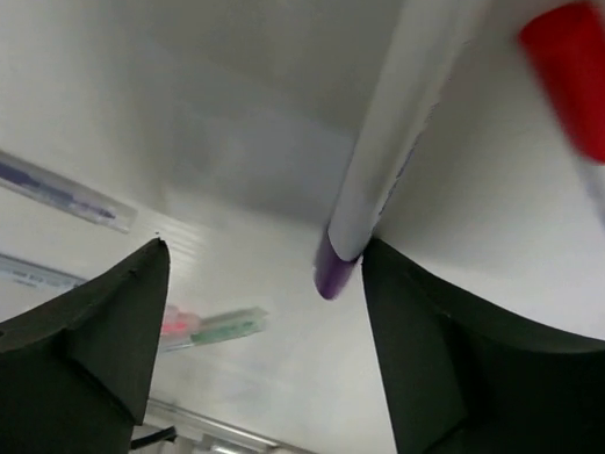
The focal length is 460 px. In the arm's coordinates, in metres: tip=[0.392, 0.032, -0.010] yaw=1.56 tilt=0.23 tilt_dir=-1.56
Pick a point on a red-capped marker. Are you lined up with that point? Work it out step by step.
Red-capped marker: at (566, 42)
Spot straight below the gripper: (270, 232)
Error right in the image: about 0.054 m
Error up in the image: about 0.085 m
Image right, in the arm's axes = (cos(yaw), sin(yaw)) = (cos(1.56), sin(1.56)) = (0.011, 1.000)
Image up, in the arm's axes = (-sin(yaw), cos(yaw)) = (-1.000, 0.011)
Move = error right * image right + error up * image up = 0.054 * (0.011, 1.000) + 0.085 * (-1.000, 0.011) = (-0.084, 0.055) m
New position = tip + move = (0.392, 0.032) + (-0.084, 0.055) = (0.308, 0.087) m
Distance to move = sqrt((-0.084)^2 + 0.055^2) = 0.100 m
Lined up (within 0.02 m)? 0.100 >= 0.02, so no
